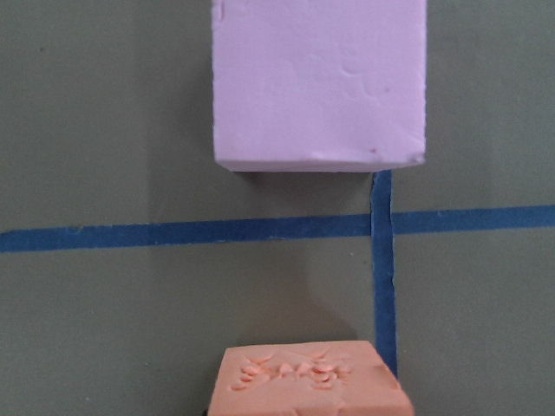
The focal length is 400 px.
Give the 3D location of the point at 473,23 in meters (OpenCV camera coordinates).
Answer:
(0.086, -0.082, 0.176)

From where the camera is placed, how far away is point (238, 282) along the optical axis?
176mm

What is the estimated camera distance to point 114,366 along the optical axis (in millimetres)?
175

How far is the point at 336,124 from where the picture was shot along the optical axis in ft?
0.38

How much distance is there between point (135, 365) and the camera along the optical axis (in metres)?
0.18

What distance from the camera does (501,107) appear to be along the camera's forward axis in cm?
17.8

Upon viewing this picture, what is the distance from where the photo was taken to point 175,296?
0.17 metres

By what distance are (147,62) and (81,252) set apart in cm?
8.6

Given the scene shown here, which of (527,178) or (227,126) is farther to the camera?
(527,178)

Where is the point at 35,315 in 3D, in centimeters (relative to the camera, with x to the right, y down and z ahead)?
(-10.4, 4.6, 17.4)

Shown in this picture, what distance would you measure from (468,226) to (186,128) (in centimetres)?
13.2

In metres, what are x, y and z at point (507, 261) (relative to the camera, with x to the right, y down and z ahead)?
(0.104, 0.023, 0.181)

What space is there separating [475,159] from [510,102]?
0.03 meters

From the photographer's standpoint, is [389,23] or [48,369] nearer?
[389,23]

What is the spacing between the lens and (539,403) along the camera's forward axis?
0.603 ft

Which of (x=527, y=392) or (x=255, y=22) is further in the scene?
(x=527, y=392)

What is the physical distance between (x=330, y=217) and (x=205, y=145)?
0.06 m

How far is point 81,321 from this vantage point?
0.572ft

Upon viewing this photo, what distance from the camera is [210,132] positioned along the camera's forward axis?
0.569 feet

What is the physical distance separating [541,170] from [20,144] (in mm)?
228

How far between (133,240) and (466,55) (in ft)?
0.54
